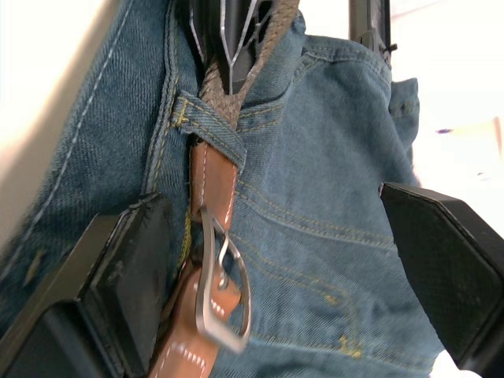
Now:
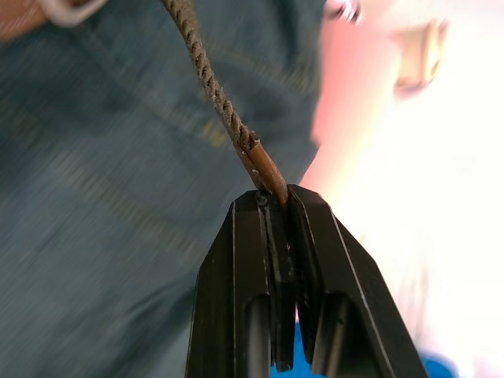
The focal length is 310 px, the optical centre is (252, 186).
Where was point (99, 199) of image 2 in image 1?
out of view
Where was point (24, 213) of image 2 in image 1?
out of view
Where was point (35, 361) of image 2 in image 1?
out of view
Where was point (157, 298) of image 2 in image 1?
out of view
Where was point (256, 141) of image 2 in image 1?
moved
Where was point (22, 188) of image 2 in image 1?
out of view
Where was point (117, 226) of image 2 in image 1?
out of view
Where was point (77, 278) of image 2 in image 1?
out of view
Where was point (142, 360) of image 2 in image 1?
out of view
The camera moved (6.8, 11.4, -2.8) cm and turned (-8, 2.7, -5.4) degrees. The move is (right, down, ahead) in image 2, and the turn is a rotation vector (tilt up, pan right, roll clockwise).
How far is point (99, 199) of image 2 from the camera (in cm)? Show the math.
In image 1: out of view, so can't triangulate
Estimated depth: about 17.0 cm
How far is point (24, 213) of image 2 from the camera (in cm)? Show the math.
In image 1: out of view, so can't triangulate
Estimated depth: about 14.2 cm
